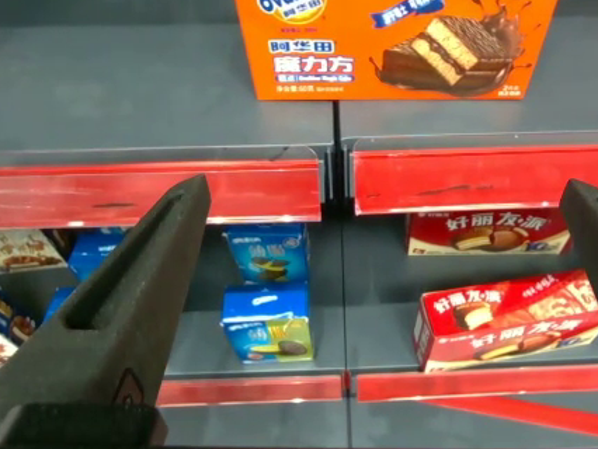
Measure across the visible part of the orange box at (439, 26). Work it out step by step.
Physical size: about 17.6 cm
Endpoints: (242, 26), (548, 26)
Size in pixels = 548 - 242 = 306 px
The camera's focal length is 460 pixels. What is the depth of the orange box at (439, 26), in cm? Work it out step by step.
Distance = focal length * physical size / size in pixels = 460 * 17.6 / 306 = 26.5 cm
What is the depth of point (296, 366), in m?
0.599
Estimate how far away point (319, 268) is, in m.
0.683
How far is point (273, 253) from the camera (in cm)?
58.8
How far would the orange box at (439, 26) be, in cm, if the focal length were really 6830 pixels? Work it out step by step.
Distance = focal length * physical size / size in pixels = 6830 * 17.6 / 306 = 392.8 cm
